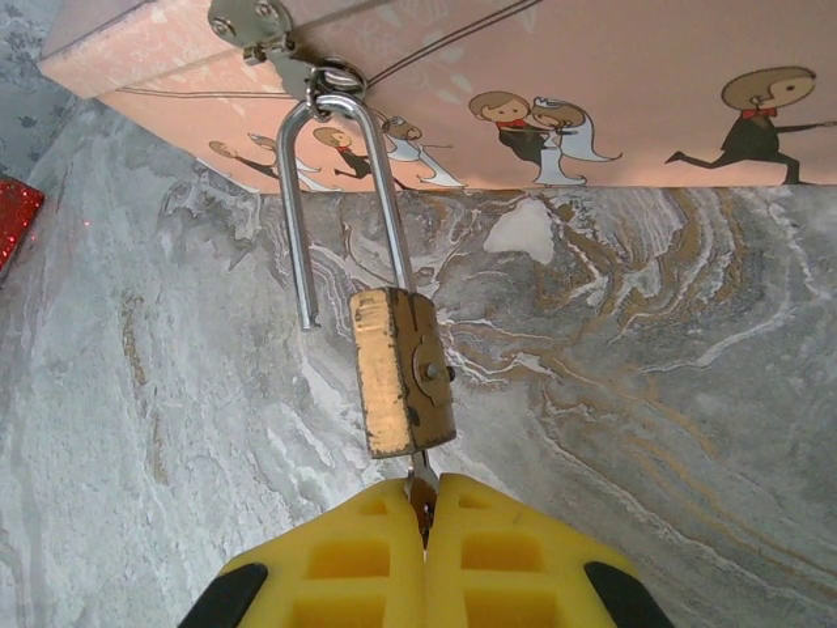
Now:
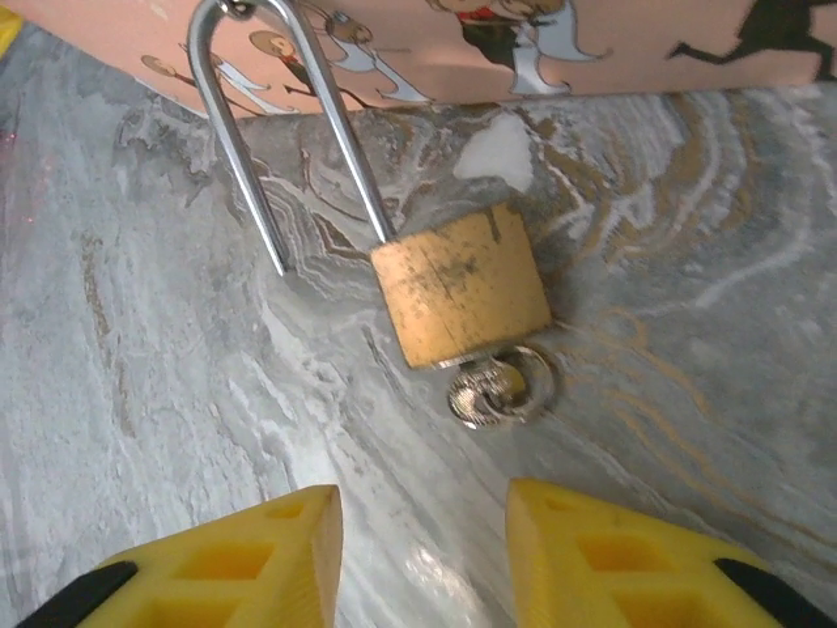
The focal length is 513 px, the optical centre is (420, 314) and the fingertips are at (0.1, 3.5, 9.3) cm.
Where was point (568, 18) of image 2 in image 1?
[587, 130]
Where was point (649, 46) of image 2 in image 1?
[652, 153]
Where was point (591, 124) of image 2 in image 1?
[604, 210]
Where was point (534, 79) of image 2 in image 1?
[556, 173]
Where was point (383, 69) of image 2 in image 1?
[426, 160]
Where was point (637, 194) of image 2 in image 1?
[645, 269]
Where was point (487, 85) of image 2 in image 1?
[514, 176]
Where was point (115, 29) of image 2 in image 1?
[195, 120]
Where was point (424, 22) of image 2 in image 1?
[467, 127]
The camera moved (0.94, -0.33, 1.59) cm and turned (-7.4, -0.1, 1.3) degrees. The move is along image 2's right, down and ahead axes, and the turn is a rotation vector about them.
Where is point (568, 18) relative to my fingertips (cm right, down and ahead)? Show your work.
Same point in image 1: (587, 130)
Lens distortion: small
Corrected for the turn = (587, 130) rotated by (7.4, 0.1, -1.3) degrees = (592, 47)
Disparity in y = 47 - 18 = 29 px
Pixels from centre = 47 - 314 = -267 px
Depth = (focal length × move down - pixels from centre × move ahead) / disparity = (513 × (-0.33) - (-267) × 1.59) / 29 = (-169.29 - (-424.53)) / 29 = 255.24 / 29 = 8.8 cm
Right of the camera = (x - centre x) × depth / focal length = (568 - 420) × 8.8 / 513 = 2.5 cm
Down from the camera = (y - centre y) × depth / focal length = (18 - 314) × 8.8 / 513 = -5.1 cm
Offset = (right, down, depth) - fingertips = (2.5, -5.1, 8.8) - (0.1, 3.5, 9.3) = (2.4, -8.6, -0.5) cm
If I closed now, would that point be between the fingertips? no
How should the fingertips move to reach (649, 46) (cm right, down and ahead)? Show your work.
Same point in image 1: (652, 153)
Lens distortion: small
Corrected for the turn = (652, 153) rotated by (7.4, 0.1, -1.3) degrees = (660, 71)
Disparity in y = 71 - 46 = 25 px
Pixels from centre = 71 - 314 = -243 px
Depth = (focal length × move down - pixels from centre × move ahead) / disparity = (513 × (-0.33) - (-243) × 1.59) / 25 = (-169.29 - (-386.37)) / 25 = 217.08 / 25 = 8.7 cm
Right of the camera = (x - centre x) × depth / focal length = (649 - 420) × 8.7 / 513 = 3.9 cm
Down from the camera = (y - centre y) × depth / focal length = (46 - 314) × 8.7 / 513 = -4.5 cm
Offset = (right, down, depth) - fingertips = (3.9, -4.5, 8.7) - (0.1, 3.5, 9.3) = (3.8, -8.0, -0.6) cm
If I closed now, would that point be between the fingertips? no
